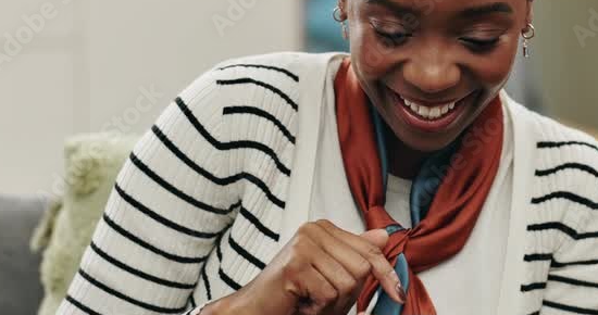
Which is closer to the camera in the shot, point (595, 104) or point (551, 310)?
point (551, 310)

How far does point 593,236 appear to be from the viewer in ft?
3.82

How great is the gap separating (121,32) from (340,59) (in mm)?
2635

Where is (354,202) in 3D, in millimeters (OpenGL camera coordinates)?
(50, -40, -1135)

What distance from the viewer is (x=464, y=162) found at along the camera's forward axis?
3.73 feet

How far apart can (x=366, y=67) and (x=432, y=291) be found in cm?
22

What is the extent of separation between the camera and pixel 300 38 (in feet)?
13.0

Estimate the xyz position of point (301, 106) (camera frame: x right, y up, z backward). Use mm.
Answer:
(2, 46, -1154)

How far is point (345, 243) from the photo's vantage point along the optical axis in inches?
39.0

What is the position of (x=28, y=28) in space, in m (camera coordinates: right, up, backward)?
(-0.76, 0.36, -3.62)

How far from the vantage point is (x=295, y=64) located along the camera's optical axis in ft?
3.88

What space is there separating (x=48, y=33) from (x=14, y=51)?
11 cm

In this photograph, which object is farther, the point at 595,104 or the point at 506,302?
the point at 595,104

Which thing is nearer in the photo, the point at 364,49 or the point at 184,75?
the point at 364,49

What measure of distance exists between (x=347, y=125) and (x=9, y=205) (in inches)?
22.6

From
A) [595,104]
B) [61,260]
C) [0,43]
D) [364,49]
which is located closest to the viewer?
[364,49]

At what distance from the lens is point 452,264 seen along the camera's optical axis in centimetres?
113

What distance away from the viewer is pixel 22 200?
61.6 inches

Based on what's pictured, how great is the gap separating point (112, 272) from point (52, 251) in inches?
12.8

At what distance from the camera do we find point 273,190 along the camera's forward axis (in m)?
1.14

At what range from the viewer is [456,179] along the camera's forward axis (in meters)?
1.13

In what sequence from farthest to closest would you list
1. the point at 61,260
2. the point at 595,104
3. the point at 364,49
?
the point at 595,104 > the point at 61,260 > the point at 364,49

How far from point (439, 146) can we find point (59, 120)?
276 cm
